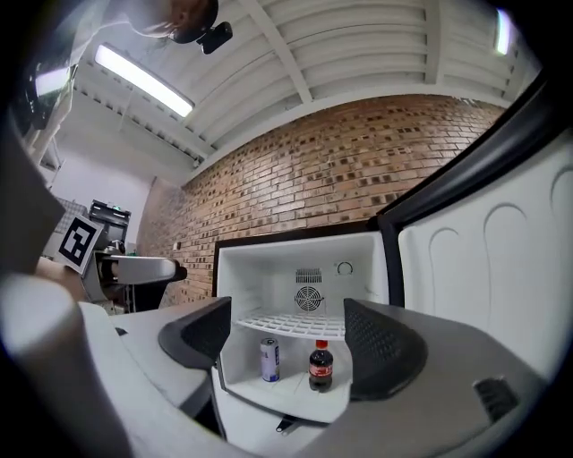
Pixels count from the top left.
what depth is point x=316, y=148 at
905 millimeters
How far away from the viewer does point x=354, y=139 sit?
791 millimeters
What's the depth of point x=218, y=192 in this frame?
1303 millimeters
